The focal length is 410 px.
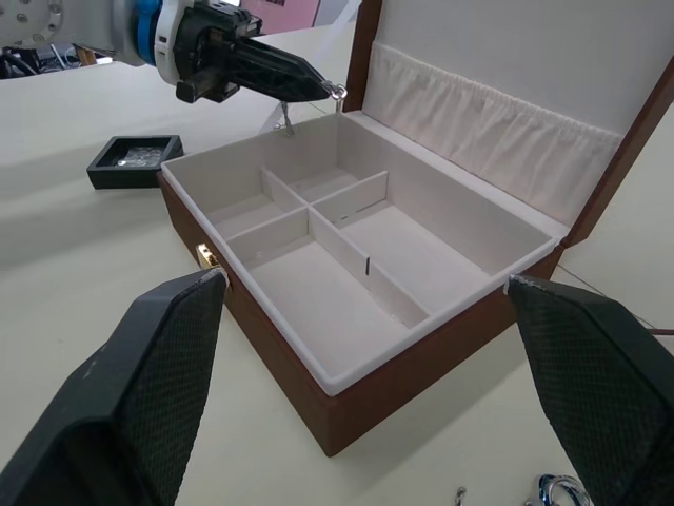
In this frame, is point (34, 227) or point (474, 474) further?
point (34, 227)

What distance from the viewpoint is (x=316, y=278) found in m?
0.281

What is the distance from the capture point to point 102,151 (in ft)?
1.286

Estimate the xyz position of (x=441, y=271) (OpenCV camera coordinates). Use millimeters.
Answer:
(73, 13, 286)

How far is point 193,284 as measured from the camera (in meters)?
0.086

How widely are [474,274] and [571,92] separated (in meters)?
0.125

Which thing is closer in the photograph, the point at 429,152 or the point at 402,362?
the point at 402,362

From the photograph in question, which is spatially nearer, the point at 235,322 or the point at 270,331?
the point at 270,331

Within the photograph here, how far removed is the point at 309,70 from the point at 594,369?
0.270 metres

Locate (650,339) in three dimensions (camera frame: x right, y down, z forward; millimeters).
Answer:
(52, 14, 66)

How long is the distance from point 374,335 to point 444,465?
0.078 m

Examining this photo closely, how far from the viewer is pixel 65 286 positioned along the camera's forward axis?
0.285m

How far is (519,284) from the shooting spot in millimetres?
96

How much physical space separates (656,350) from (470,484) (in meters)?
0.159

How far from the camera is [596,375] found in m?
0.070

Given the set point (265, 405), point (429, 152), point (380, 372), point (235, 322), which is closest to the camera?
point (380, 372)

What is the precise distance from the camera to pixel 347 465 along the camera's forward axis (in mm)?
199

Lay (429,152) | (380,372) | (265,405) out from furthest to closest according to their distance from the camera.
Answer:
(429,152)
(265,405)
(380,372)

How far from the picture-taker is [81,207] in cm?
35.6

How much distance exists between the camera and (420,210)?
1.043 feet

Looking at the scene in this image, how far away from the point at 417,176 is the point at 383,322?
11.8 centimetres

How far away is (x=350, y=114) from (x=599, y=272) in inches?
9.33

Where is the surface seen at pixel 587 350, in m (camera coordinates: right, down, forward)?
(0.045, 0.017, 0.072)
